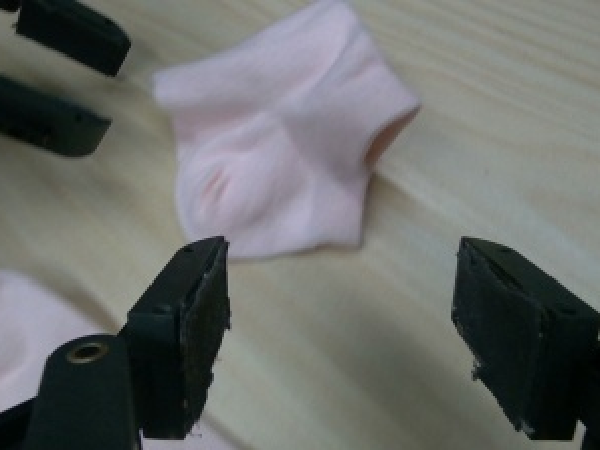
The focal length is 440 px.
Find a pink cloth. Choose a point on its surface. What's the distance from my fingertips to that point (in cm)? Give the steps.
Where the fingertips would meet: pixel (339, 267), depth ≈ 11.2 cm
Pink cloth: pixel (291, 107), depth ≈ 14.8 cm
Forward = object depth - fingertip depth = 14.8 - 11.2 = 3.6 cm
Right of the fingertips ≈ -1.3 cm
Down from the fingertips ≈ -5.2 cm
Distance = √(forward² + right² + down²) = √(3.6² + (-1.3)² + (-5.2)²) = 6.5 cm
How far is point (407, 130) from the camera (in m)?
0.17
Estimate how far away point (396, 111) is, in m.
0.13
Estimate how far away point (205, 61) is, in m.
0.16
